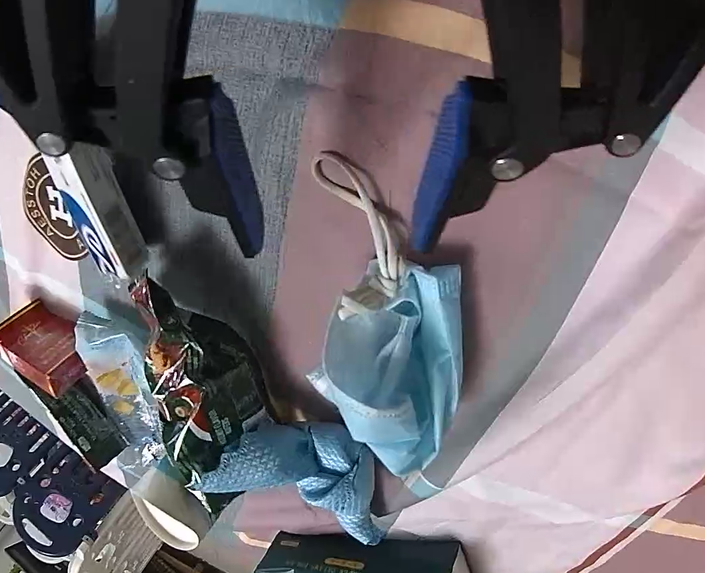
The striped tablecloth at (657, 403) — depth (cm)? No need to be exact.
15 cm

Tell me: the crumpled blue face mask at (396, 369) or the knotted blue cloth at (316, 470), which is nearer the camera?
the crumpled blue face mask

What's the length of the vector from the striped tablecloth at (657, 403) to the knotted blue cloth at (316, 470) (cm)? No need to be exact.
18 cm

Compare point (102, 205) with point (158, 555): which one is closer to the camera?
point (102, 205)

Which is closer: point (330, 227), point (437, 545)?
point (330, 227)

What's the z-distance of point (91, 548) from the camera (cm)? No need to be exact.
101 cm

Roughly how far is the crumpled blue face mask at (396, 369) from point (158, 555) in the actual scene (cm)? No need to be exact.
234 cm

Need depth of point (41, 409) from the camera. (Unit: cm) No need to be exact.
39 cm

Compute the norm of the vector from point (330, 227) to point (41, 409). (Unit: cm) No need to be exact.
48 cm

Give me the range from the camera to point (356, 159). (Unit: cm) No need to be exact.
15 cm

